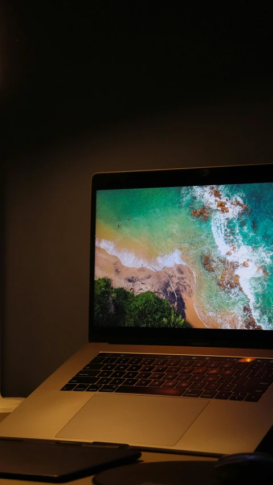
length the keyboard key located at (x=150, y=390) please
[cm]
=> approx. 8.9 cm
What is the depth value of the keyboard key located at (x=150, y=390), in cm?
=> approx. 110.0 cm
